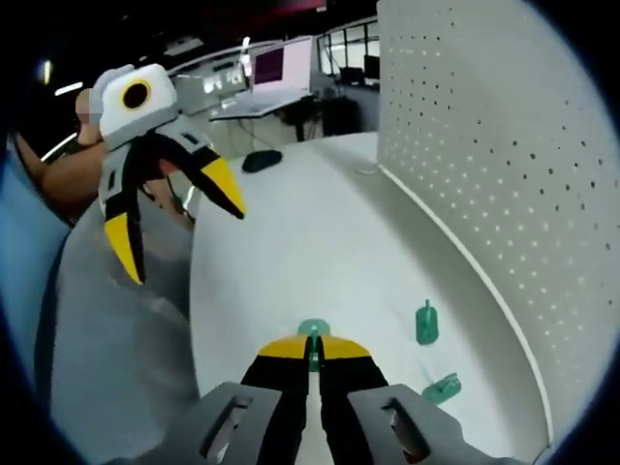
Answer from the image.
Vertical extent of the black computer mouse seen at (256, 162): 3.3 centimeters
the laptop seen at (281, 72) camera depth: 59.3 centimeters
